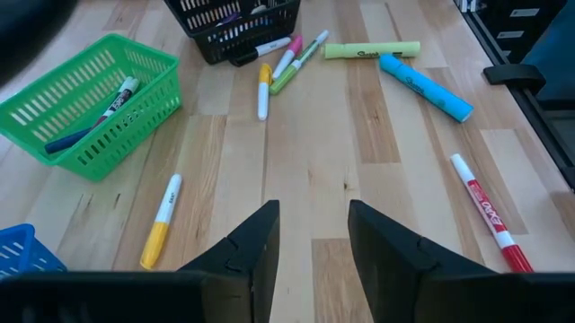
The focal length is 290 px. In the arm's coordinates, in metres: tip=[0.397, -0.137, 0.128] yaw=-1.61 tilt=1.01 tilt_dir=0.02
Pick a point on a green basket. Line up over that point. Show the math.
Green basket: at (57, 108)
Where the gripper would land: (319, 300)
Offset right in the image ≈ -0.269 m
Offset up in the image ≈ 0.185 m
Image right, in the arm's axes = (cos(yaw), sin(yaw)) = (cos(-1.61), sin(-1.61)) = (-0.039, -0.999)
Image up, in the arm's axes = (-sin(yaw), cos(yaw)) = (0.999, -0.039)
Move = offset right × image right + offset up × image up = -0.269 × (-0.039, -0.999) + 0.185 × (0.999, -0.039) = (0.195, 0.262) m
Target = tip + move = (0.397, -0.137) + (0.195, 0.262) = (0.592, 0.125) m
Length of the move = √(0.195² + 0.262²) = 0.327 m
Lined up before moving (within 0.02 m)? 0.327 ≥ 0.02, so no
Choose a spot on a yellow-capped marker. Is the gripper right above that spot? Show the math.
Yellow-capped marker: at (266, 71)
Where the gripper would land: (319, 300)
Offset right in the image ≈ -0.049 m
Offset up in the image ≈ 0.249 m
Image right, in the arm's axes = (cos(yaw), sin(yaw)) = (cos(-1.61), sin(-1.61)) = (-0.039, -0.999)
Image up, in the arm's axes = (-sin(yaw), cos(yaw)) = (0.999, -0.039)
Move = offset right × image right + offset up × image up = -0.049 × (-0.039, -0.999) + 0.249 × (0.999, -0.039) = (0.251, 0.039) m
Target = tip + move = (0.397, -0.137) + (0.251, 0.039) = (0.648, -0.098) m
Length of the move = √(0.251² + 0.039²) = 0.254 m
Lined up (within 0.02 m)? 0.254 ≥ 0.02, so no
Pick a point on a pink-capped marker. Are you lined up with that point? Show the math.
Pink-capped marker: at (294, 48)
Where the gripper would land: (319, 300)
Offset right in the image ≈ -0.014 m
Offset up in the image ≈ 0.289 m
Image right, in the arm's axes = (cos(yaw), sin(yaw)) = (cos(-1.61), sin(-1.61)) = (-0.039, -0.999)
Image up, in the arm's axes = (-sin(yaw), cos(yaw)) = (0.999, -0.039)
Move = offset right × image right + offset up × image up = -0.014 × (-0.039, -0.999) + 0.289 × (0.999, -0.039) = (0.289, 0.003) m
Target = tip + move = (0.397, -0.137) + (0.289, 0.003) = (0.686, -0.134) m
Length of the move = √(0.289² + 0.003²) = 0.289 m
Lined up (within 0.02 m)? 0.289 ≥ 0.02, so no
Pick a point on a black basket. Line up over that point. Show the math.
Black basket: at (226, 40)
Where the gripper would land: (319, 300)
Offset right in the image ≈ -0.098 m
Offset up in the image ≈ 0.294 m
Image right, in the arm's axes = (cos(yaw), sin(yaw)) = (cos(-1.61), sin(-1.61)) = (-0.039, -0.999)
Image up, in the arm's axes = (-sin(yaw), cos(yaw)) = (0.999, -0.039)
Move = offset right × image right + offset up × image up = -0.098 × (-0.039, -0.999) + 0.294 × (0.999, -0.039) = (0.298, 0.086) m
Target = tip + move = (0.397, -0.137) + (0.298, 0.086) = (0.695, -0.051) m
Length of the move = √(0.298² + 0.086²) = 0.310 m
Lined up before moving (within 0.02 m)? 0.310 ≥ 0.02, so no
